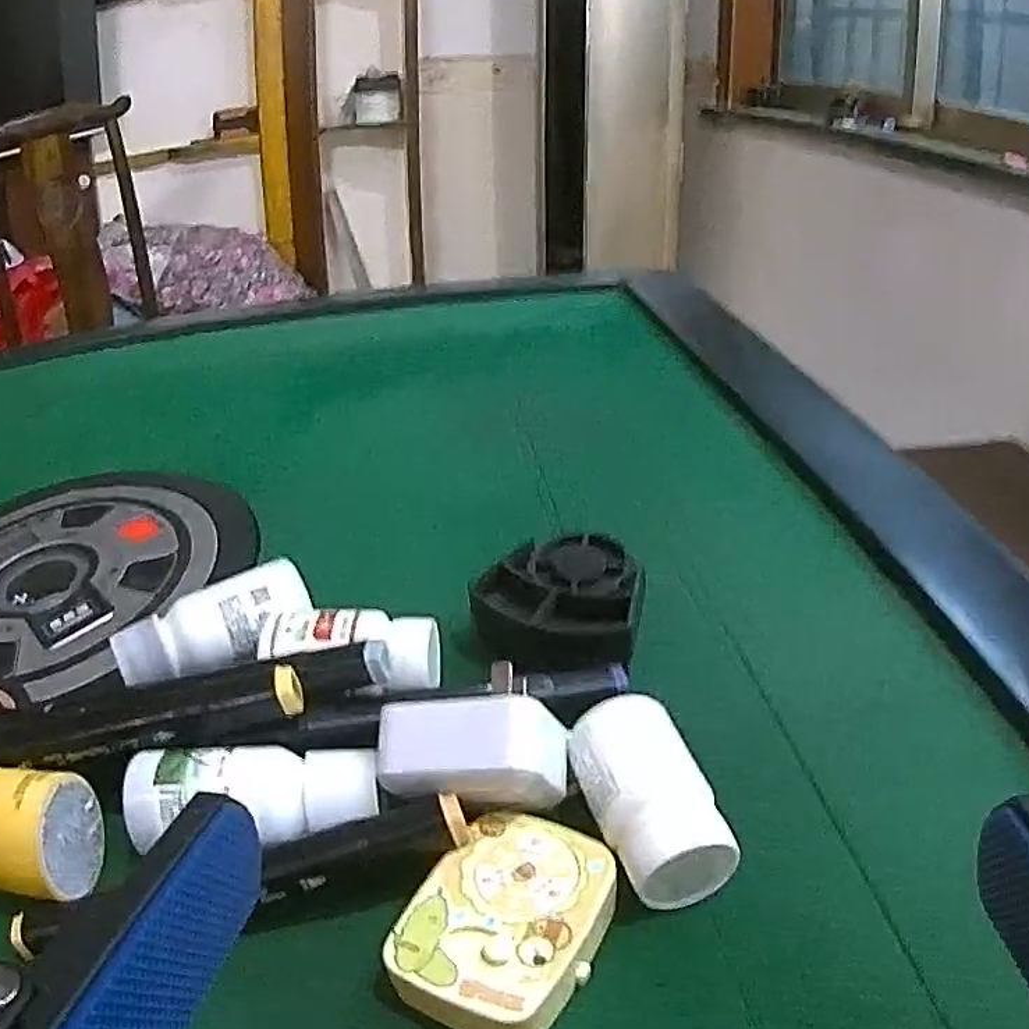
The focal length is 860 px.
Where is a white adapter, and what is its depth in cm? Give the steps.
Location: (474, 753)
Edge pixels: (379, 738), (569, 758)
Size in the image = √((569 − 379)² + (758 − 738)²) = 191 px
Real size ≈ 5.4 cm
Distance from the camera = focal length × real size ÷ size in the image = 860 × 5.4 ÷ 191 = 24.3 cm
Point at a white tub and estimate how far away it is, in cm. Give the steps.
Location: (655, 799)
Edge pixels: (599, 830), (704, 774)
Size in the image = √((704 − 599)² + (830 − 774)²) = 119 px
Real size ≈ 3.2 cm
Distance from the camera = focal length × real size ÷ size in the image = 860 × 3.2 ÷ 119 = 23.1 cm
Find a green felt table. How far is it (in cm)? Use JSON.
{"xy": [488, 472], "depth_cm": 44.8}
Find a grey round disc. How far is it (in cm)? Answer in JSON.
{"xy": [49, 591], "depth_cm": 34.3}
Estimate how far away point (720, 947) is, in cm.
21.4
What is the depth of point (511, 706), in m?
0.233
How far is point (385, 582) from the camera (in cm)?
36.2
